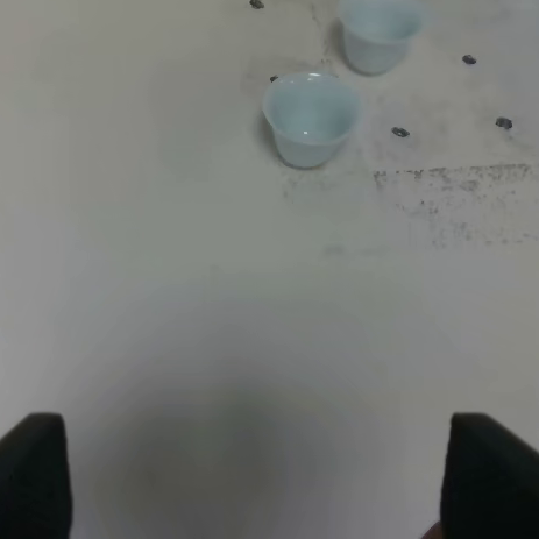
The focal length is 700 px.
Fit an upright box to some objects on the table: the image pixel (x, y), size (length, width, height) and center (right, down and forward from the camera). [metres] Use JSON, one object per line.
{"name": "white porcelain cup", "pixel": [311, 115], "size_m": [0.051, 0.048, 0.040], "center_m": [0.022, -0.083, 0.418]}

